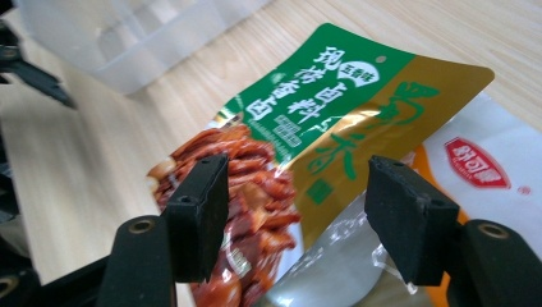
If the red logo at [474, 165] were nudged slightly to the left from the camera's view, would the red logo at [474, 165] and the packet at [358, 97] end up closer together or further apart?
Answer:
closer together
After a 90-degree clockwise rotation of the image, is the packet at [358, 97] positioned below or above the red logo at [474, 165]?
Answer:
above
